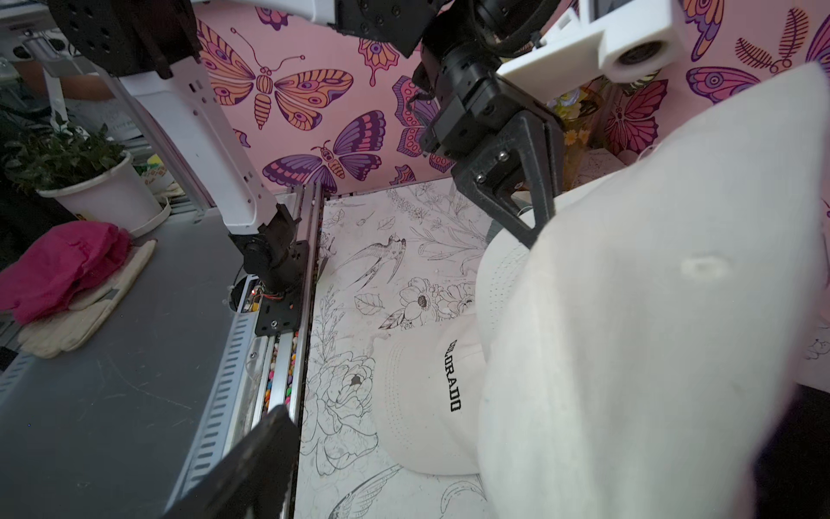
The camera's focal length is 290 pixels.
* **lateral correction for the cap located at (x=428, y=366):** right
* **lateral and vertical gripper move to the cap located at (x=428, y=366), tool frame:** right 26 mm; down 229 mm
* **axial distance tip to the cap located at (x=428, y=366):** 242 mm
